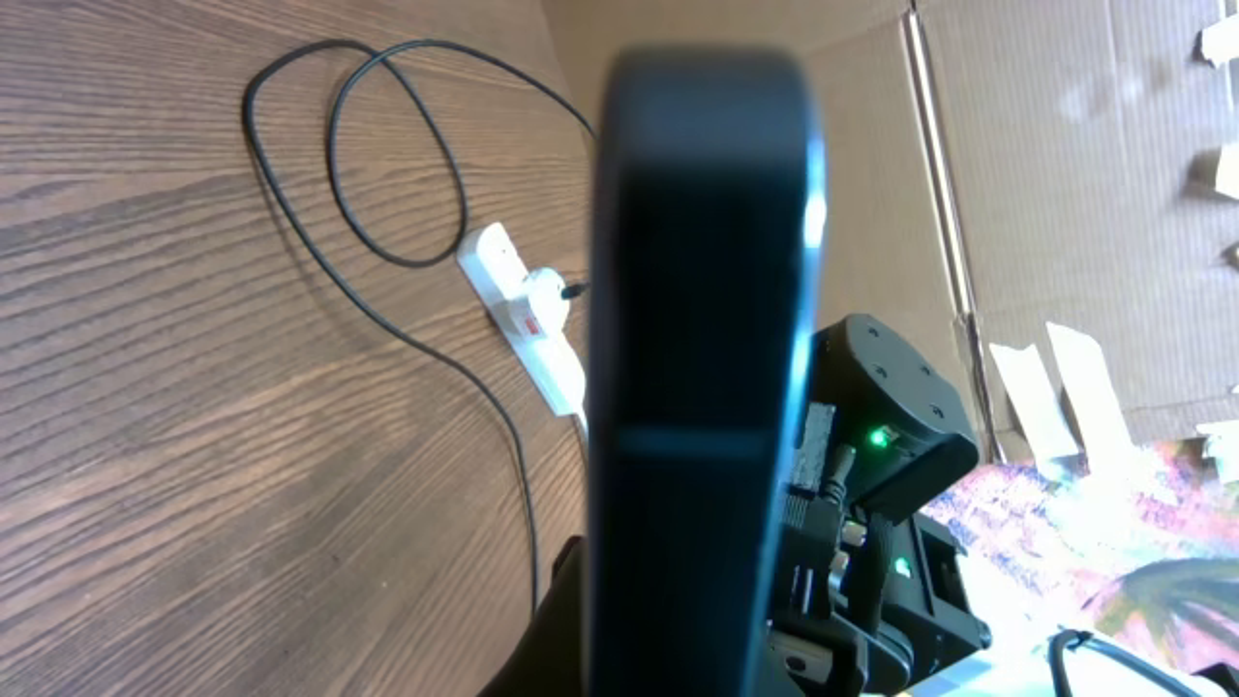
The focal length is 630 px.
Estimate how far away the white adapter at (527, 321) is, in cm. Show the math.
True size ≈ 6.3 cm
Edge pixels: (506, 335), (563, 298)
Apparent size = √((563 − 506)² + (335 − 298)²) = 68 px
Depth = focal length × true size ÷ apparent size = 630 × 6.3 ÷ 68 = 58.4 cm
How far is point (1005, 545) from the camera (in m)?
0.902
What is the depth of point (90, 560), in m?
0.256
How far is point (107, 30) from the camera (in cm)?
30.9
